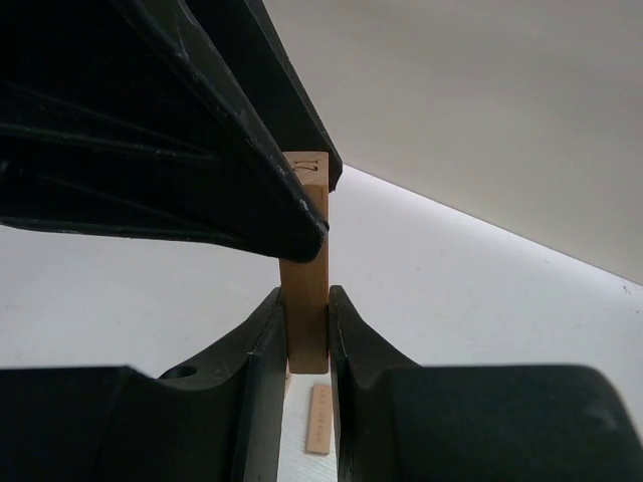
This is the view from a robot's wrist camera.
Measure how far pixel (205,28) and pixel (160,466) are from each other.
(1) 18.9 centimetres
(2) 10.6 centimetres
2
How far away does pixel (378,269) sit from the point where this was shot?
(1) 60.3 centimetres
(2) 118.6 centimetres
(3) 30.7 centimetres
1
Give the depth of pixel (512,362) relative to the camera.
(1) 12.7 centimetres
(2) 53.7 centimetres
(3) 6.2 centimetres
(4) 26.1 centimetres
2
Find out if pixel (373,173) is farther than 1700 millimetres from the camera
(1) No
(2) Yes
1
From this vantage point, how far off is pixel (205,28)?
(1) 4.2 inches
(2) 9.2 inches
1
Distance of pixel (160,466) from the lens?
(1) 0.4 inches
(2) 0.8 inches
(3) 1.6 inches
3
